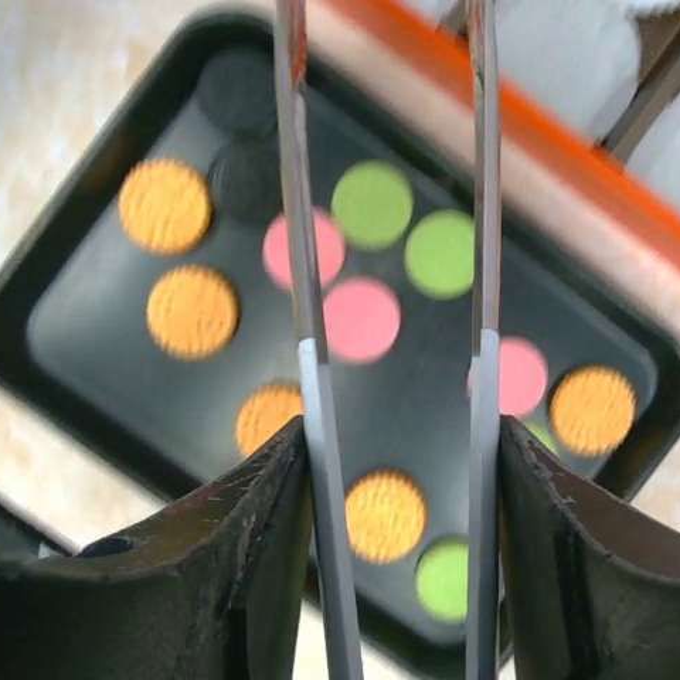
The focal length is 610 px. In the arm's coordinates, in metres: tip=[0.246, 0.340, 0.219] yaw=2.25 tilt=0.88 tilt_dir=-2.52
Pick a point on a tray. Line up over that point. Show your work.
Tray: at (146, 404)
Where the gripper would land: (389, 382)
Error right in the image ≈ -0.136 m
Error up in the image ≈ -0.012 m
Image right, in the arm's axes = (cos(yaw), sin(yaw)) = (cos(2.25), sin(2.25)) = (-0.628, 0.778)
Image up, in the arm's axes = (-sin(yaw), cos(yaw)) = (-0.778, -0.628)
Move = error right × image right + error up × image up = -0.136 × (-0.628, 0.778) + (-0.012) × (-0.778, -0.628) = (0.095, -0.098) m
New position = tip + move = (0.246, 0.340) + (0.095, -0.098) = (0.341, 0.242) m
Distance to move = √(0.095² + (-0.098)²) = 0.136 m
Lined up to begin with (within 0.02 m)? 0.136 ≥ 0.02, so no
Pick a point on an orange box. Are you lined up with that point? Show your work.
Orange box: at (425, 46)
Where the gripper would land: (389, 382)
Error right in the image ≈ 0.017 m
Error up in the image ≈ 0.170 m
Image right, in the arm's axes = (cos(yaw), sin(yaw)) = (cos(2.25), sin(2.25)) = (-0.628, 0.778)
Image up, in the arm's axes = (-sin(yaw), cos(yaw)) = (-0.778, -0.628)
Move = error right × image right + error up × image up = 0.017 × (-0.628, 0.778) + 0.170 × (-0.778, -0.628) = (-0.143, -0.094) m
New position = tip + move = (0.246, 0.340) + (-0.143, -0.094) = (0.103, 0.246) m
Distance to move = √((-0.143)² + (-0.094)²) = 0.171 m
Lined up (within 0.02 m)? 0.171 ≥ 0.02, so no
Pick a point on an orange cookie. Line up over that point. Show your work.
Orange cookie: at (162, 194)
Where the gripper would land: (389, 382)
Error right in the image ≈ -0.122 m
Error up in the image ≈ 0.101 m
Image right, in the arm's axes = (cos(yaw), sin(yaw)) = (cos(2.25), sin(2.25)) = (-0.628, 0.778)
Image up, in the arm's axes = (-sin(yaw), cos(yaw)) = (-0.778, -0.628)
Move = error right × image right + error up × image up = -0.122 × (-0.628, 0.778) + 0.101 × (-0.778, -0.628) = (-0.002, -0.158) m
New position = tip + move = (0.246, 0.340) + (-0.002, -0.158) = (0.244, 0.182) m
Distance to move = √((-0.002)² + (-0.158)²) = 0.158 m
Lined up to begin with (within 0.02 m)? 0.158 ≥ 0.02, so no
